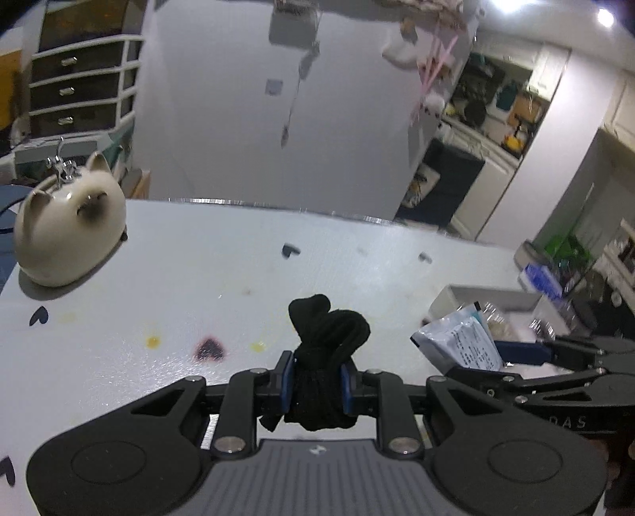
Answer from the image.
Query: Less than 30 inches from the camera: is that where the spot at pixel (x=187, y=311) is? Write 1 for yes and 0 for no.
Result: 1
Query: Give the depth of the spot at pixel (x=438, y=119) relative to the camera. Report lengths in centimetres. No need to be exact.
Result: Roughly 98 centimetres from the viewpoint.
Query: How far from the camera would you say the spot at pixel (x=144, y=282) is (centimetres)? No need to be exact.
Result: The camera is 31 centimetres from the spot at pixel (x=144, y=282).
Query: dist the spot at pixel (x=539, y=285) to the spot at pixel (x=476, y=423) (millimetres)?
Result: I'd say 663 millimetres.
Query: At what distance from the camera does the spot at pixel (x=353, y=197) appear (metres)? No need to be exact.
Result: Roughly 1.20 metres.
